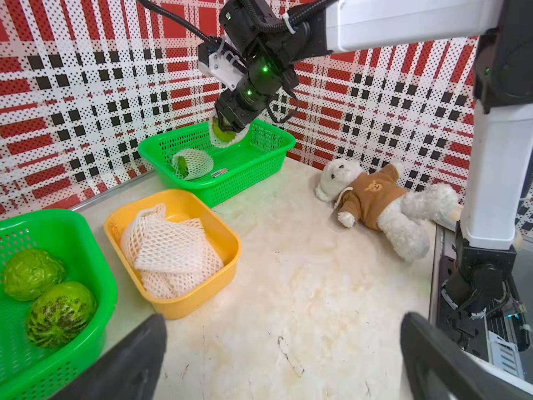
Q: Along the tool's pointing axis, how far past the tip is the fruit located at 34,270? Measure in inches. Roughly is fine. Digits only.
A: 8
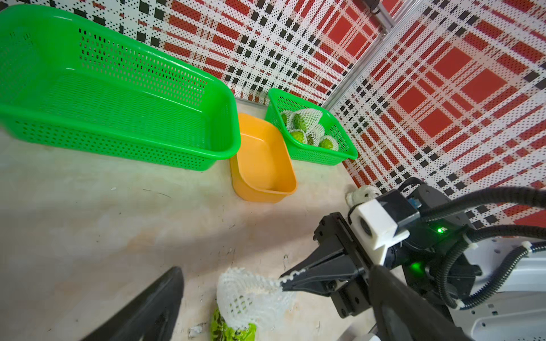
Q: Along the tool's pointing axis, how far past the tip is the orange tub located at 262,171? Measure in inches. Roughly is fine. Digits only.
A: 16
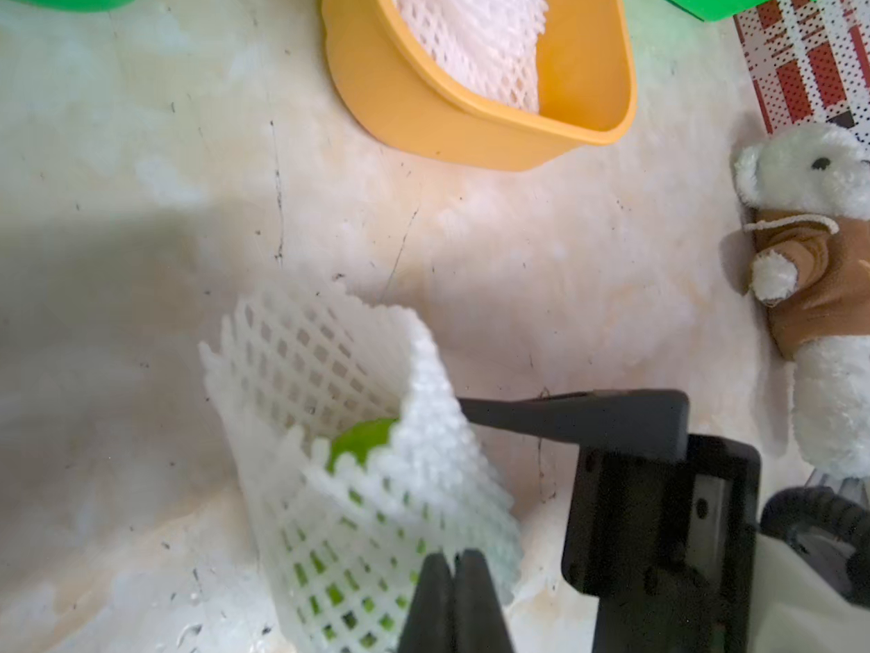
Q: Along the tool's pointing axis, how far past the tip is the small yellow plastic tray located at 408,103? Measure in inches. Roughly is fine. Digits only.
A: 6
